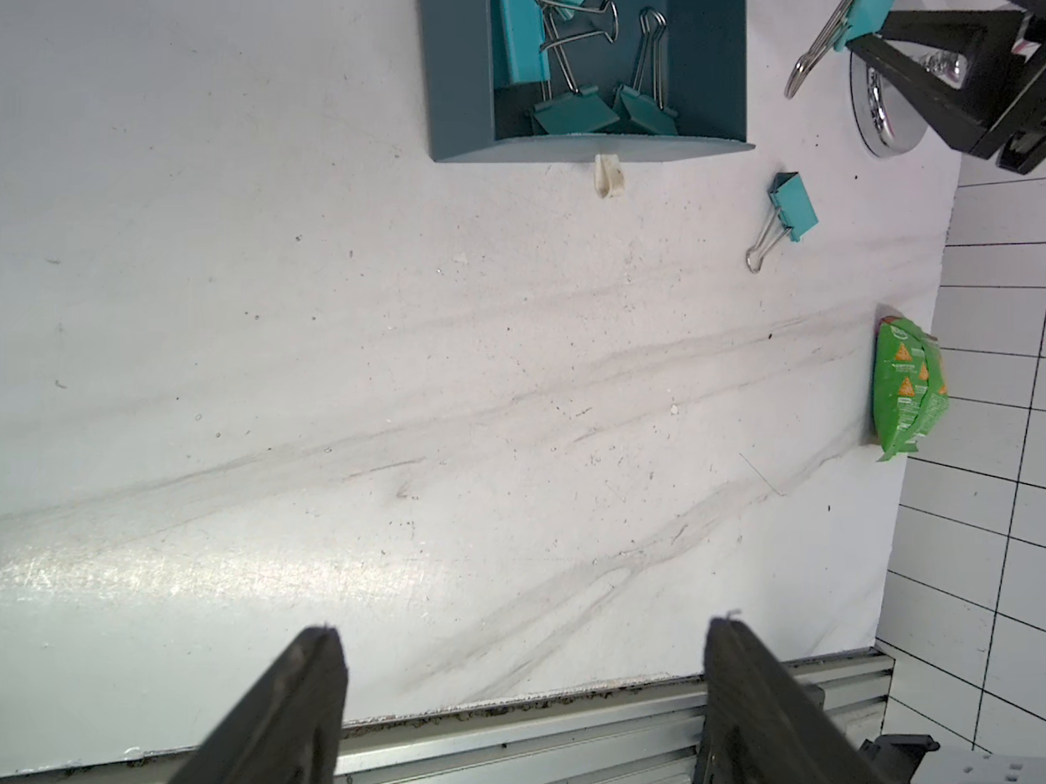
### Do you know how wide the green packet at x=911, y=385 is? In centimeters, please.
8.4

### What's the z-distance of the teal binder clip at x=789, y=197 from the camera? In centimeters, please.
46.5

### How far do you reckon the green packet at x=911, y=385 is from the teal binder clip at x=789, y=197? In centimeters, please.
27.5

